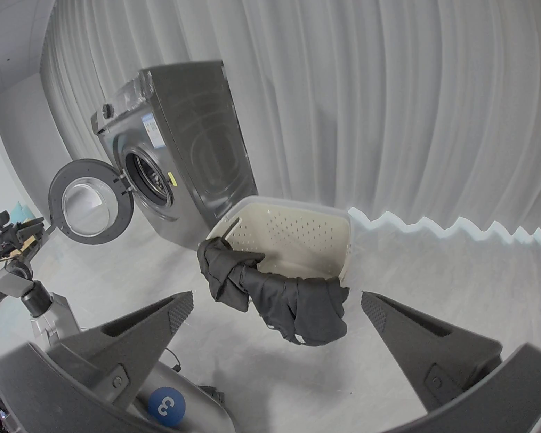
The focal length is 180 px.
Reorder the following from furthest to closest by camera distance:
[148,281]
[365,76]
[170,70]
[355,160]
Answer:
[148,281], [355,160], [365,76], [170,70]

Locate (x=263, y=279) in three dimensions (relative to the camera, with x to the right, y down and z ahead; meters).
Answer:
(-0.017, 0.146, 0.413)

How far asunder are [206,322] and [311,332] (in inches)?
19.20

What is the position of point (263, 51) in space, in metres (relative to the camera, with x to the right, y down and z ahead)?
(-0.032, -0.657, 0.554)

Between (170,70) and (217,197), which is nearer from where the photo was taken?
(170,70)

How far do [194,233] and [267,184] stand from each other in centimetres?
47.1

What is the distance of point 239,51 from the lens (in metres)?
0.57

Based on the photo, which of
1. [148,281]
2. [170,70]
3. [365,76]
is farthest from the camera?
[148,281]

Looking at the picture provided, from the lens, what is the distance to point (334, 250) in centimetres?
59.5

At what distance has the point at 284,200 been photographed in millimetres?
588

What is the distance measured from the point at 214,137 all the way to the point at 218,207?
0.934ft

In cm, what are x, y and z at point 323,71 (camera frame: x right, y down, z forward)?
(19.0, -52.0, 51.8)

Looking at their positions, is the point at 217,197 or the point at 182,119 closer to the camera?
the point at 182,119

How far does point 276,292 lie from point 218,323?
431mm

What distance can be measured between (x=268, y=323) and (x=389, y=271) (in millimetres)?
532

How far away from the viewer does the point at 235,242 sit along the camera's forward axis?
61.9 cm

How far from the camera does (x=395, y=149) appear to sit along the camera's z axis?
23.25 inches

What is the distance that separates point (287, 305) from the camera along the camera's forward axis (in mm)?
388

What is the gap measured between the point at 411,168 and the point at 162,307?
889 mm

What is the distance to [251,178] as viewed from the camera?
0.95 meters

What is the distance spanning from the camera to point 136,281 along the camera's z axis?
2.873 feet

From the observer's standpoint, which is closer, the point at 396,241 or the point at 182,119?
the point at 182,119

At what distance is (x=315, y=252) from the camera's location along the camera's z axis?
668 millimetres
